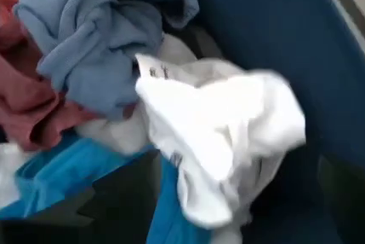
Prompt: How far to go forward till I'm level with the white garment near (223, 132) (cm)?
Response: 5.8

